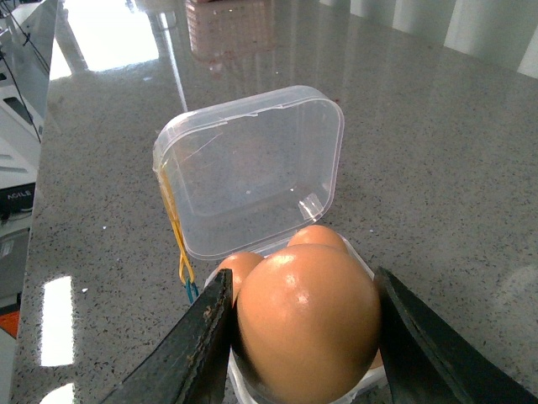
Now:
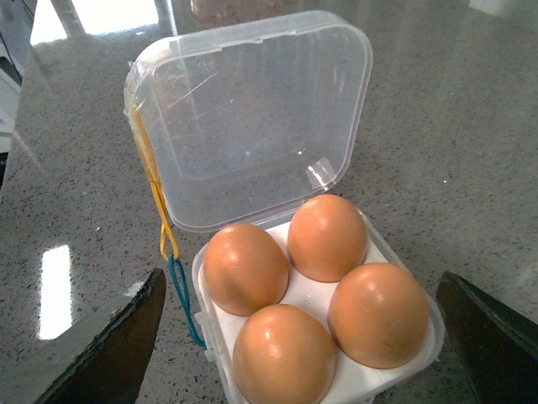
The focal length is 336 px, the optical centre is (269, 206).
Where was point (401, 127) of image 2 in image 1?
[383, 160]
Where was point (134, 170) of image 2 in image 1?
[147, 206]
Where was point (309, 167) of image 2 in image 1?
[300, 202]
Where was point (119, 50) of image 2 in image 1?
[129, 95]
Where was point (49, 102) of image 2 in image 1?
[68, 145]
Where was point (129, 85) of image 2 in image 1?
[157, 150]
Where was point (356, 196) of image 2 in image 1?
[344, 224]
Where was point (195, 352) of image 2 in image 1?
hidden
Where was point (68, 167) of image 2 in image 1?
[88, 205]
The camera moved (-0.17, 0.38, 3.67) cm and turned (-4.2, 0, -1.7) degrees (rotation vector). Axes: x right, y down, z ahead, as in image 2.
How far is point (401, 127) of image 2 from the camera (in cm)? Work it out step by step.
In image 1: (383, 160)
Lens distortion: small
Without the rotation = (383, 160) rotated by (4.2, 0, 1.7) degrees = (386, 138)
Parallax in x = 386 - 401 = -15 px
Pixels from centre = 386 - 269 = 117 px
Depth = (focal length * move right - pixels from centre * move ahead) / parallax = (336 * (-0.17) - 117 * 3.67) / (-15) = (-57.12 - 429.39) / (-15) = -486.51 / (-15) = 32.4 cm
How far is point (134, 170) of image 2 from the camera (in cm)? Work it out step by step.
In image 1: (147, 206)
Lens distortion: small
Without the rotation = (147, 206) rotated by (4.2, 0, 1.7) degrees = (147, 178)
Parallax in x = 147 - 134 = 13 px
Pixels from centre = 147 - 269 = -122 px
Depth = (focal length * move right - pixels from centre * move ahead) / parallax = (336 * (-0.17) - (-122) * 3.67) / 13 = (-57.12 - (-447.74)) / 13 = 390.62 / 13 = 30.0 cm
